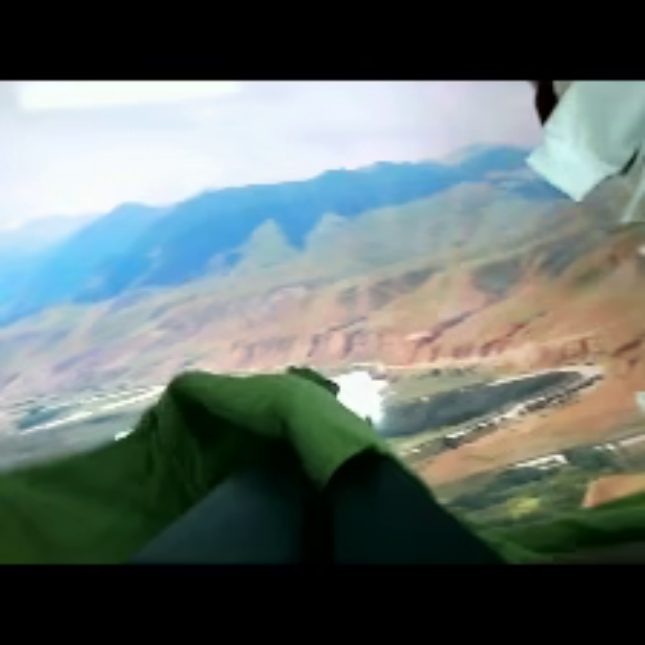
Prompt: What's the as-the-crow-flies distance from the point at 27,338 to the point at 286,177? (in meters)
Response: ~0.378 m.

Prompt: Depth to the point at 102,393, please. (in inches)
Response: ~26.3 in.

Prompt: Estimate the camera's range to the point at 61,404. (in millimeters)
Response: ~650 mm.

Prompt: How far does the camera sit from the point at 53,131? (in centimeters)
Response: ~80.6 cm.

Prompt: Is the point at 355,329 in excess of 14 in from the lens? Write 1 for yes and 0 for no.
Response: 1

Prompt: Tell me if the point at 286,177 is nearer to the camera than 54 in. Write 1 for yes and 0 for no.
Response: 1

